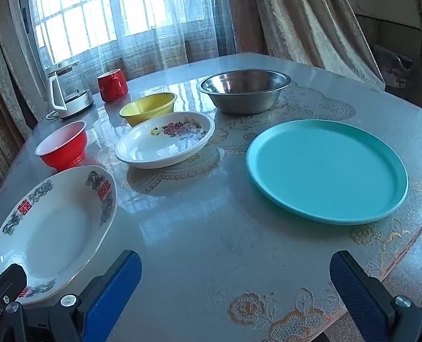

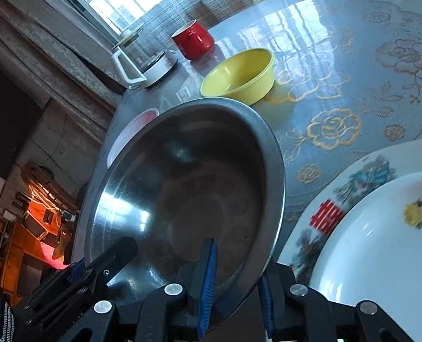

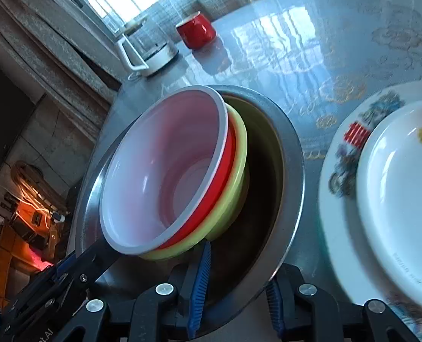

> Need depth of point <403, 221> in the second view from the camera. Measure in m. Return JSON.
{"answer_m": 0.107}
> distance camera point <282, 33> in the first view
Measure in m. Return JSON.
{"answer_m": 0.942}
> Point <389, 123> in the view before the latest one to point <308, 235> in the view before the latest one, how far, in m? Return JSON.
{"answer_m": 0.143}
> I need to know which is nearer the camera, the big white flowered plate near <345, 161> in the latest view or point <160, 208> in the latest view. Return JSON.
{"answer": "big white flowered plate near <345, 161> in the latest view"}
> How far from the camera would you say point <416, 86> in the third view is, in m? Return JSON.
{"answer_m": 0.122}
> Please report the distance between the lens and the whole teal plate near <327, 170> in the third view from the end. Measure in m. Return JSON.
{"answer_m": 0.251}
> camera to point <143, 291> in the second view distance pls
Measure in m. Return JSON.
{"answer_m": 0.155}
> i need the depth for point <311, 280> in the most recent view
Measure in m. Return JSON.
{"answer_m": 0.134}
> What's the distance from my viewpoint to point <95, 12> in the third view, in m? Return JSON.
{"answer_m": 0.908}
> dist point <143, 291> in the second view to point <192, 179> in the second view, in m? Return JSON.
{"answer_m": 0.100}
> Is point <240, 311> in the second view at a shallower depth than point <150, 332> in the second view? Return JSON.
{"answer": false}
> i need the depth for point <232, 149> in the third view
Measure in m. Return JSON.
{"answer_m": 0.123}
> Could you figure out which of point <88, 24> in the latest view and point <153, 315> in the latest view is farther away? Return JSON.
{"answer": "point <88, 24> in the latest view"}
